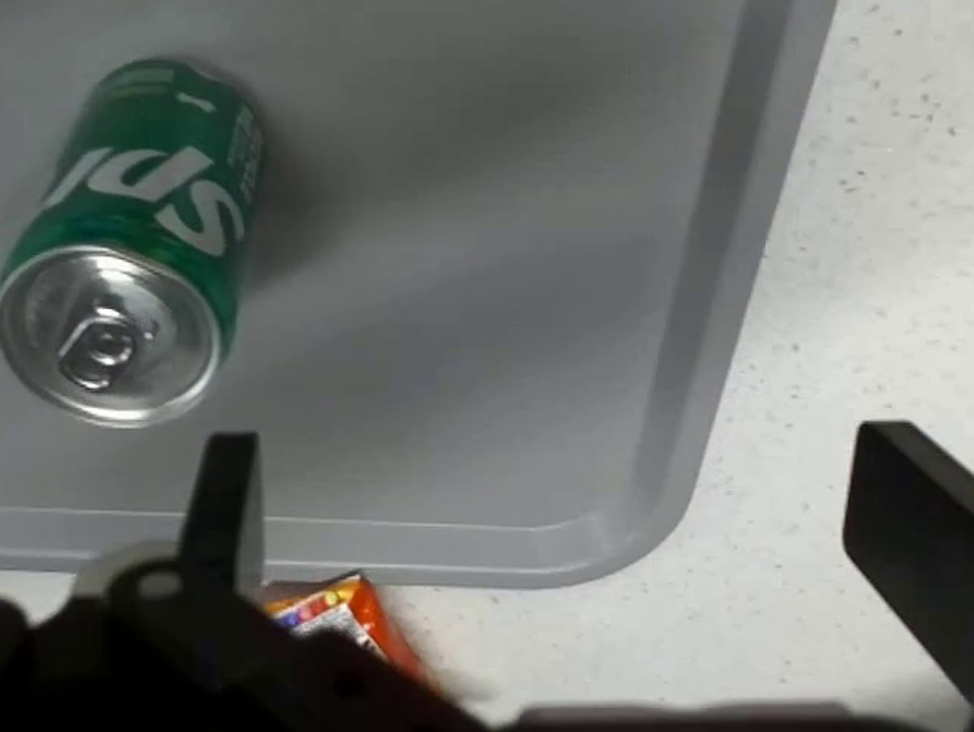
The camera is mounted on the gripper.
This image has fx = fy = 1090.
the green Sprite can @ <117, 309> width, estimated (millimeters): 52
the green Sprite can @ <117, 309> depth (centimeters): 25.6
